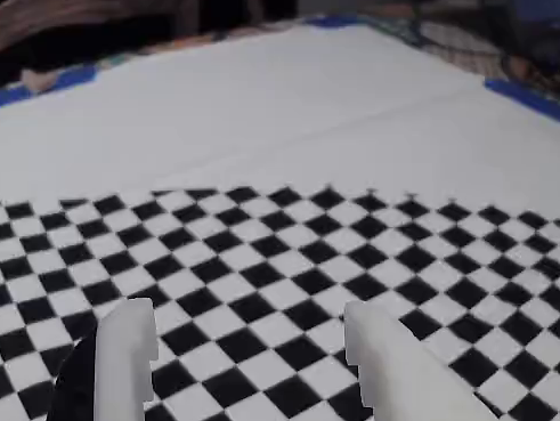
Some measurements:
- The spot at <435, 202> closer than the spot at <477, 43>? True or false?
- true
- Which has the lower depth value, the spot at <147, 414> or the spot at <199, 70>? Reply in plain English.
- The spot at <147, 414> is in front.
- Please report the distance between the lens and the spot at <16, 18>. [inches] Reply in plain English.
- I'd estimate 24.1 inches.
